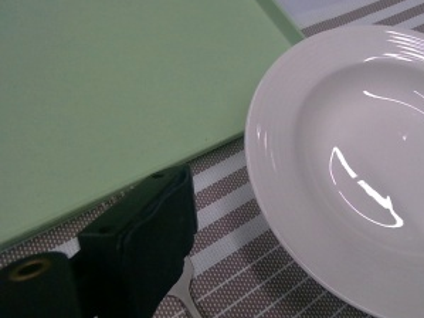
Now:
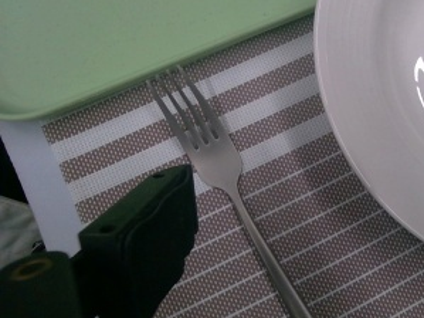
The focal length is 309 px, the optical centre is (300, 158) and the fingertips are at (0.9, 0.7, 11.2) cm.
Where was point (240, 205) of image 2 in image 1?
[193, 309]
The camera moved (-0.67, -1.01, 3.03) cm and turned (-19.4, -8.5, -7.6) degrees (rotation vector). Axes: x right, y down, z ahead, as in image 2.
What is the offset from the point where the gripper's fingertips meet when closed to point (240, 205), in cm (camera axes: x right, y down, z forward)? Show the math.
In image 1: (193, 309)
Lens distortion: small
With the camera's turn undone = (193, 309) rotated by (19.4, 8.5, 7.6) degrees = (239, 181)
Parallax in y = 181 - 205 = -24 px
Pixels from centre = 181 - 158 = 23 px
Depth = (focal length * move down - pixels from centre * move ahead) / parallax = (309 * (-1.01) - 23 * 3.03) / (-24) = (-312.09 - 69.69) / (-24) = -381.78 / (-24) = 15.9 cm
Right of the camera = (x - centre x) * depth / focal length = (240 - 300) * 15.9 / 309 = -3.1 cm
Down from the camera = (y - centre y) * depth / focal length = (205 - 158) * 15.9 / 309 = 2.4 cm
Offset = (right, down, depth) - fingertips = (-3.1, 2.4, 15.9) - (0.9, 0.7, 11.2) = (-4.0, 1.7, 4.7) cm
Between the fingers? no
